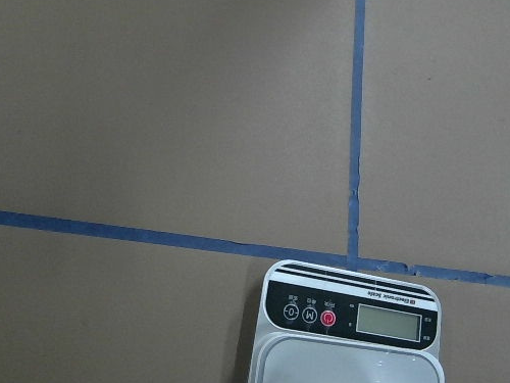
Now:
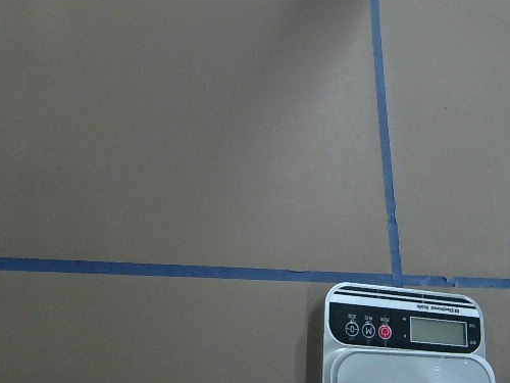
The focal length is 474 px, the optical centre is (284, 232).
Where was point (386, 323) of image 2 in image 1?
[330, 308]
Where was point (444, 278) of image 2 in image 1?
[404, 265]
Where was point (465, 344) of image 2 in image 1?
[417, 339]
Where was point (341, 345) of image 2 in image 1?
[276, 329]
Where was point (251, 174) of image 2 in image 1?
[199, 130]
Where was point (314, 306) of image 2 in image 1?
[254, 283]
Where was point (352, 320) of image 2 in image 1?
[292, 302]
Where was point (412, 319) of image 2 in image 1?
[361, 306]
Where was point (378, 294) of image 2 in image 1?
[326, 276]
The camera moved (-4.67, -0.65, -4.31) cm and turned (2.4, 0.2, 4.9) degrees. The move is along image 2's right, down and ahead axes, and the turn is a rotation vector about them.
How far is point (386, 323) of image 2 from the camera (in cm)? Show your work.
In image 1: (330, 308)
Lens distortion: small
Corrected for the turn = (330, 308) rotated by (-2.4, -0.2, -4.9) degrees = (336, 324)
Disparity in x = 336 − 386 = -50 px
Pixels from centre = 336 − 284 = 52 px
Depth = (focal length × move right − pixels from centre × move ahead) / disparity = (474 × (-4.67) − 52 × (-4.31)) / (-50) = (-2213.58 − (-224.12)) / (-50) = -1989.46 / (-50) = 39.8 cm
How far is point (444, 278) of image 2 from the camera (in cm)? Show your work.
In image 1: (404, 265)
Lens distortion: small
Corrected for the turn = (404, 265) rotated by (-2.4, -0.2, -4.9) degrees = (406, 275)
Disparity in x = 406 − 444 = -38 px
Pixels from centre = 406 − 284 = 122 px
Depth = (focal length × move right − pixels from centre × move ahead) / disparity = (474 × (-4.67) − 122 × (-4.31)) / (-38) = (-2213.58 − (-525.82)) / (-38) = -1687.76 / (-38) = 44.4 cm
